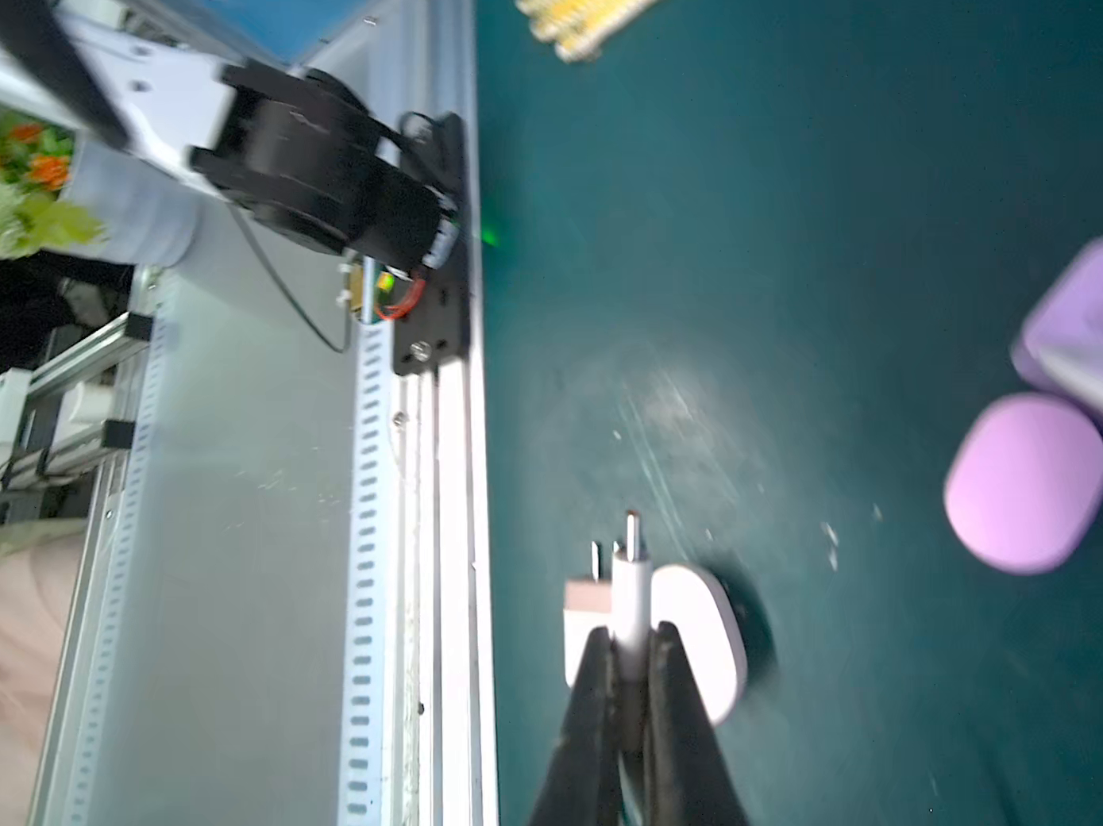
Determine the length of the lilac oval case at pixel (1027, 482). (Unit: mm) 61 mm.
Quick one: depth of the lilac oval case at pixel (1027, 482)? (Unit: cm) 19.3 cm.
